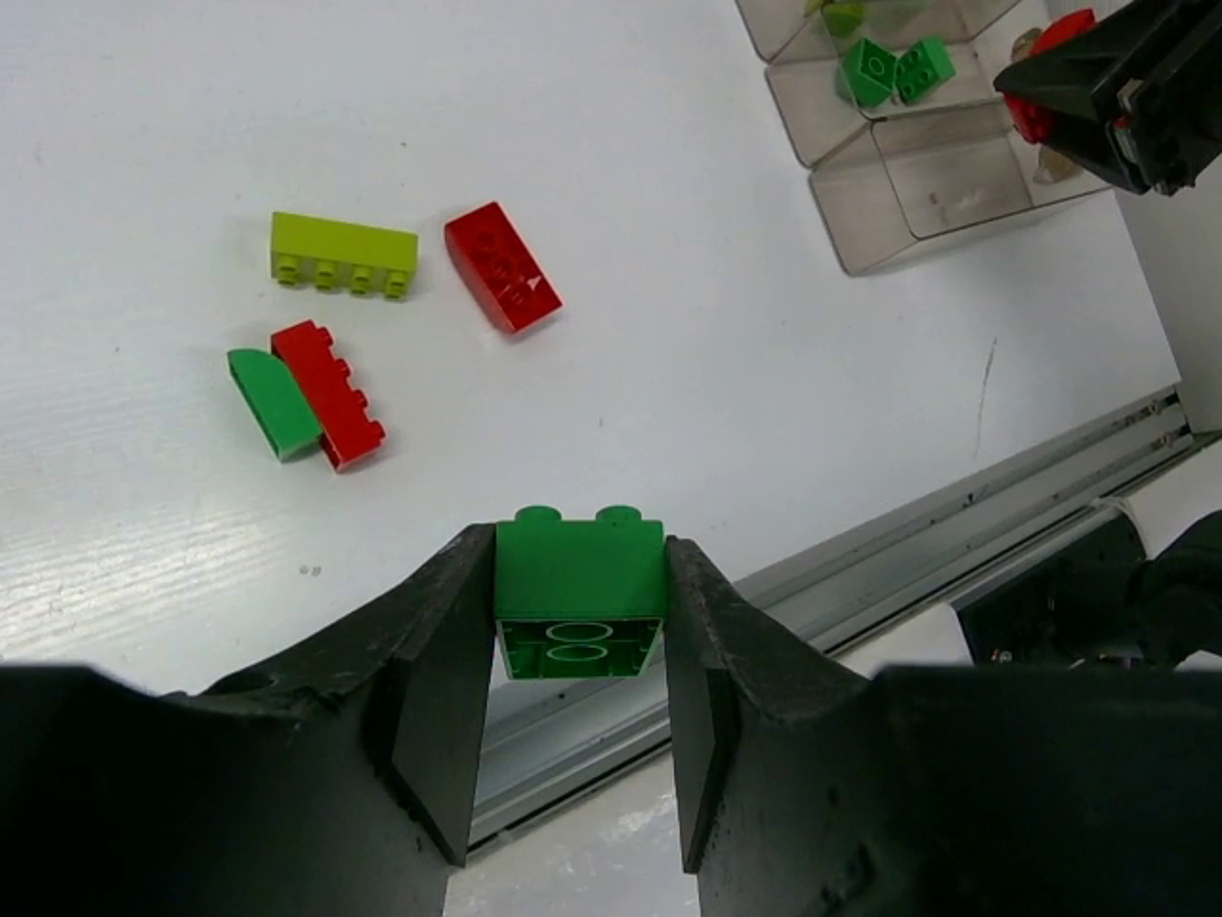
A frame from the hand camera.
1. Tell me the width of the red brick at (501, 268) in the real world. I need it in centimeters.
Maybe 3.6 cm.
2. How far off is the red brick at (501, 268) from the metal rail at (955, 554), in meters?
Around 0.359 m.
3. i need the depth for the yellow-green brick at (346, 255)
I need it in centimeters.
The depth is 33.7 cm.
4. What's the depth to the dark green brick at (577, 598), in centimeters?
Maybe 13.5 cm.
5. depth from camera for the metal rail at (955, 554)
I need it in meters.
0.512 m, roughly.
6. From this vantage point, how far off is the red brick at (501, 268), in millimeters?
Roughly 381 mm from the viewpoint.
